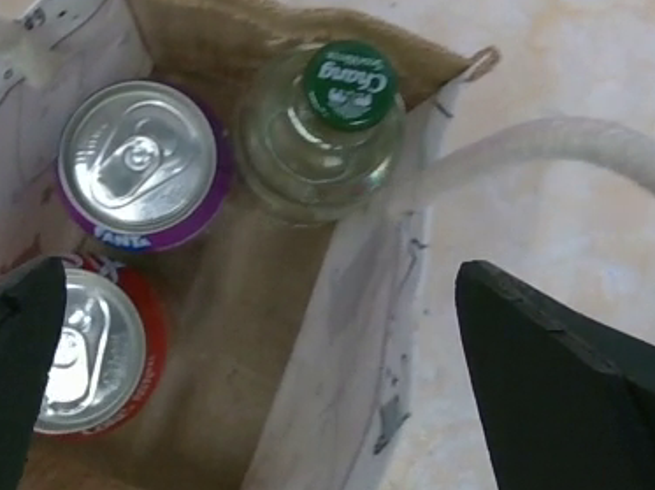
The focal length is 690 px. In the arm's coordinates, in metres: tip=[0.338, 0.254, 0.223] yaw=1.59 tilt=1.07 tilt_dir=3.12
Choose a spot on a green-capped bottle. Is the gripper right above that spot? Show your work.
Green-capped bottle: pixel (320, 122)
Where the gripper would land: (236, 293)
Offset right in the image ≈ 0.018 m
Offset up in the image ≈ 0.044 m
Image right, in the arm's axes = (cos(yaw), sin(yaw)) = (cos(1.59), sin(1.59)) = (-0.019, 1.000)
Image up, in the arm's axes = (-sin(yaw), cos(yaw)) = (-1.000, -0.019)
Move = offset right × image right + offset up × image up = 0.018 × (-0.019, 1.000) + 0.044 × (-1.000, -0.019) = (-0.044, 0.017) m
Goal = tip + move = (0.338, 0.254) + (-0.044, 0.017) = (0.294, 0.271) m
Distance to move = √((-0.044)² + 0.017²) = 0.047 m
Lined up (within 0.02 m)? 0.047 ≥ 0.02, so no
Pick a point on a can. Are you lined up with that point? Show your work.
Can: pixel (144, 160)
Where the gripper would land: (236, 293)
Offset right in the image ≈ -0.035 m
Offset up in the image ≈ 0.043 m
Image right, in the arm's axes = (cos(yaw), sin(yaw)) = (cos(1.59), sin(1.59)) = (-0.019, 1.000)
Image up, in the arm's axes = (-sin(yaw), cos(yaw)) = (-1.000, -0.019)
Move = offset right × image right + offset up × image up = -0.035 × (-0.019, 1.000) + 0.043 × (-1.000, -0.019) = (-0.042, -0.036) m
Goal = tip + move = (0.338, 0.254) + (-0.042, -0.036) = (0.296, 0.218) m
Distance to move = √((-0.042)² + (-0.036)²) = 0.055 m
Lined up (within 0.02 m)? 0.055 ≥ 0.02, so no
